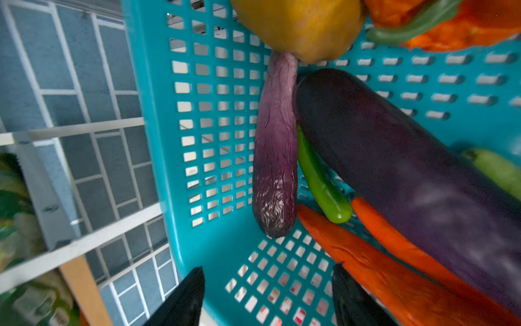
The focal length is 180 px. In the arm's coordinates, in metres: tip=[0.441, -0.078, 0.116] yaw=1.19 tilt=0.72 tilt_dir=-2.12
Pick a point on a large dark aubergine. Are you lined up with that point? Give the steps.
Large dark aubergine: at (408, 169)
Spot straight below the gripper: (324, 209)
Offset right in the picture ≈ 0.046 m
Offset up in the picture ≈ 0.051 m
Picture right, in the arm's axes = (cos(yaw), sin(yaw)) = (cos(1.19), sin(1.19)) = (0.372, 0.928)
Picture up, in the arm's axes = (-sin(yaw), cos(yaw)) = (-0.928, 0.372)
Move = offset right × picture right + offset up × picture up = 0.046 × (0.372, 0.928) + 0.051 × (-0.928, 0.372) = (-0.030, 0.062) m
New position = tip + move = (0.441, -0.078) + (-0.030, 0.062) = (0.411, -0.016) m
Length of the move = √((-0.030)² + 0.062²) = 0.069 m
Lined up (within 0.02 m)? 0.069 ≥ 0.02, so no
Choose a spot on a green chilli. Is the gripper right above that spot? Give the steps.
Green chilli: at (318, 183)
Spot straight below the gripper: (324, 209)
Offset right in the picture ≈ -0.007 m
Offset up in the picture ≈ 0.019 m
Picture right, in the arm's axes = (cos(yaw), sin(yaw)) = (cos(1.19), sin(1.19)) = (0.372, 0.928)
Picture up, in the arm's axes = (-sin(yaw), cos(yaw)) = (-0.928, 0.372)
Move = offset right × picture right + offset up × picture up = -0.007 × (0.372, 0.928) + 0.019 × (-0.928, 0.372) = (-0.020, 0.001) m
New position = tip + move = (0.441, -0.078) + (-0.020, 0.001) = (0.421, -0.077) m
Length of the move = √((-0.020)² + 0.001²) = 0.02002 m
Lined up (within 0.02 m)? 0.02002 ≥ 0.02, so no
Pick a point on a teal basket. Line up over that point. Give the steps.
Teal basket: at (220, 254)
Spot straight below the gripper: (324, 209)
Offset right in the picture ≈ -0.065 m
Offset up in the picture ≈ -0.041 m
Picture right, in the arm's axes = (cos(yaw), sin(yaw)) = (cos(1.19), sin(1.19)) = (0.372, 0.928)
Picture up, in the arm's axes = (-sin(yaw), cos(yaw)) = (-0.928, 0.372)
Move = offset right × picture right + offset up × picture up = -0.065 × (0.372, 0.928) + (-0.041) × (-0.928, 0.372) = (0.014, -0.076) m
New position = tip + move = (0.441, -0.078) + (0.014, -0.076) = (0.455, -0.154) m
Length of the move = √(0.014² + (-0.076)²) = 0.077 m
Lined up already (within 0.02 m)? 0.077 ≥ 0.02, so no
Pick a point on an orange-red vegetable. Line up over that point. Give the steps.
Orange-red vegetable: at (380, 276)
Spot straight below the gripper: (324, 209)
Offset right in the picture ≈ 0.047 m
Offset up in the picture ≈ -0.020 m
Picture right, in the arm's axes = (cos(yaw), sin(yaw)) = (cos(1.19), sin(1.19)) = (0.372, 0.928)
Picture up, in the arm's axes = (-sin(yaw), cos(yaw)) = (-0.928, 0.372)
Move = offset right × picture right + offset up × picture up = 0.047 × (0.372, 0.928) + (-0.020) × (-0.928, 0.372) = (0.036, 0.036) m
New position = tip + move = (0.441, -0.078) + (0.036, 0.036) = (0.477, -0.042) m
Length of the move = √(0.036² + 0.036²) = 0.051 m
Lined up already (within 0.02 m)? 0.051 ≥ 0.02, so no
